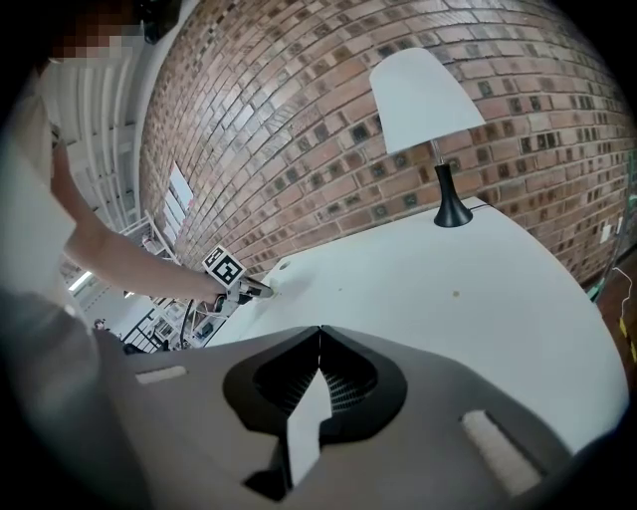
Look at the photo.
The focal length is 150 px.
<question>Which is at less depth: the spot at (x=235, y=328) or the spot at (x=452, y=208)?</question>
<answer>It looks like the spot at (x=452, y=208) is nearer.</answer>
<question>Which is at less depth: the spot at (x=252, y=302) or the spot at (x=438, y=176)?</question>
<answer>It looks like the spot at (x=438, y=176) is nearer.</answer>
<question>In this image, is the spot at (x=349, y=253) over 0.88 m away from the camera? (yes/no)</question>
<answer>No</answer>
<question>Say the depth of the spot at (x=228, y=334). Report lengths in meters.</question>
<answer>Around 0.379 m.</answer>
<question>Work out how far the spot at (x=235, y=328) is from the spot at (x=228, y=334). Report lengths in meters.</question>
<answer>Around 0.030 m, point to point.</answer>
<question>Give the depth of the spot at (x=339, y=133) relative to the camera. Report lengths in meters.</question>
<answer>Looks like 0.370 m.</answer>
